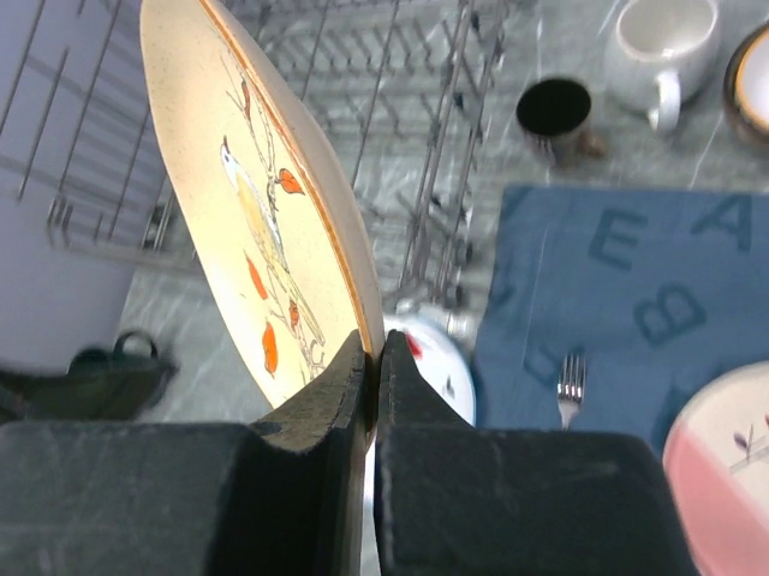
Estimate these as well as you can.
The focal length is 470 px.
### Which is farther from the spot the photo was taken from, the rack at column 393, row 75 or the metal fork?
rack

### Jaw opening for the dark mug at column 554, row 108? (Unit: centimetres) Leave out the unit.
6.1

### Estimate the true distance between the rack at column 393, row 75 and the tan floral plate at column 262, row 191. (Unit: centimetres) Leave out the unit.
48.8

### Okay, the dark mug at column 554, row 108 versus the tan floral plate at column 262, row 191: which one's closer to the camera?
tan floral plate

